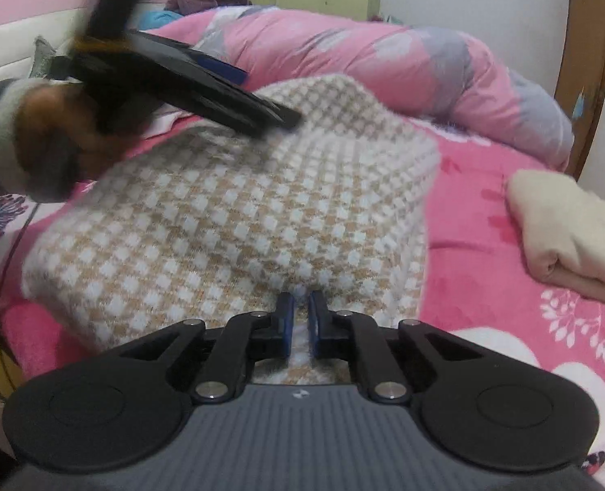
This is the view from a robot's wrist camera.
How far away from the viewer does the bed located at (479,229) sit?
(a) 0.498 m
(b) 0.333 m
(b)
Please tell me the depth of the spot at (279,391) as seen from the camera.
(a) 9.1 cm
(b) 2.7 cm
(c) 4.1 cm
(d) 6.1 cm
(d)
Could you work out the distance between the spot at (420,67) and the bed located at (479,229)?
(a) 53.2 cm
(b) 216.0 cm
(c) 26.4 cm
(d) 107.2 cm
(a)
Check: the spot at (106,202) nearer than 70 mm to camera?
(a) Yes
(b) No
(b)
